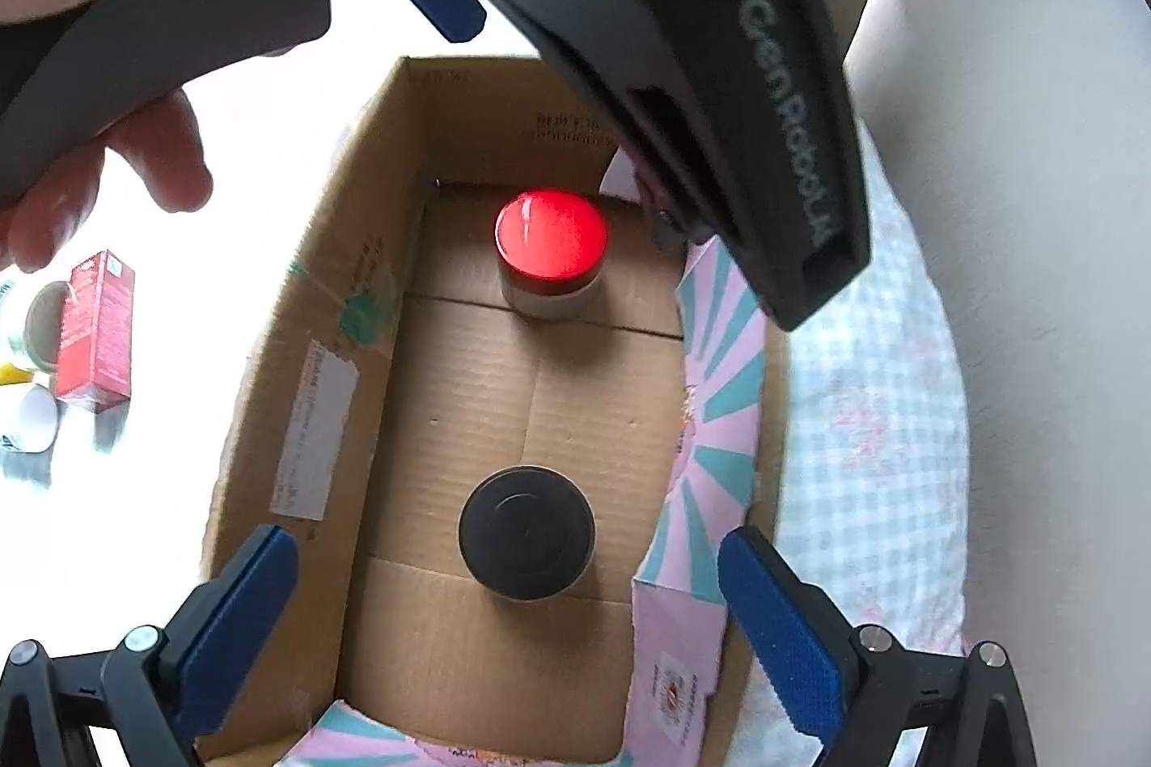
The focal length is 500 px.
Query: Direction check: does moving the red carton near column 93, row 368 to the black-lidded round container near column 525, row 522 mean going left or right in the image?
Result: Right.
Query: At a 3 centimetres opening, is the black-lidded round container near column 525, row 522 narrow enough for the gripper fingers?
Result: No.
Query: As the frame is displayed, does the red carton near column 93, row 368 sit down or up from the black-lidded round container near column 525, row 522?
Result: Up.
